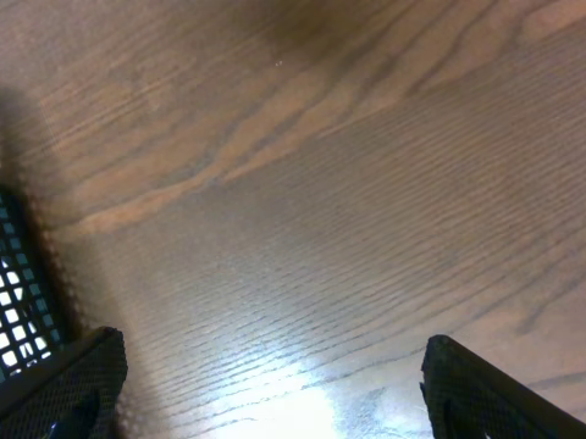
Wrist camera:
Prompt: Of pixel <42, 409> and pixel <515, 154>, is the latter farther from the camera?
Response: Yes

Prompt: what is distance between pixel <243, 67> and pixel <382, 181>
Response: 12.8 cm

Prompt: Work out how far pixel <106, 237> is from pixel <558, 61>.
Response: 33.8 cm

